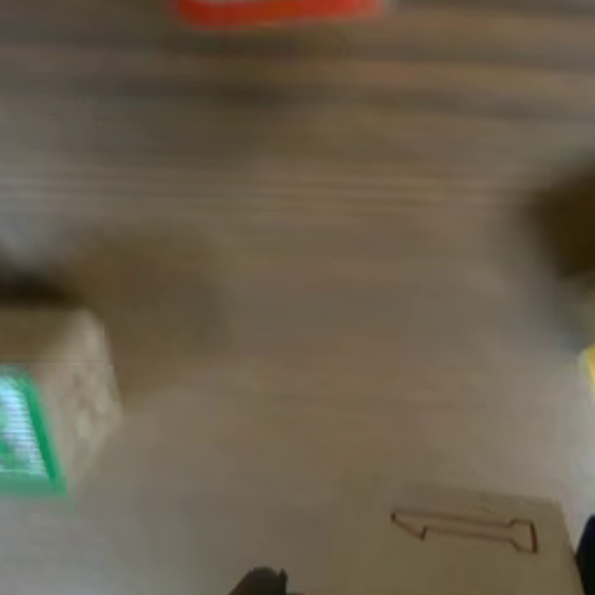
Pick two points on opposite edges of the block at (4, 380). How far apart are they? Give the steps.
Real size ≈ 4.5 cm
Endpoints: (4, 307), (4, 491)
Size in pixels = 491 - 307 = 184 px
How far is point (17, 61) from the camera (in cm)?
15.6
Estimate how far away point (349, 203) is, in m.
0.165
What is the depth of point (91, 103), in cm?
15.9
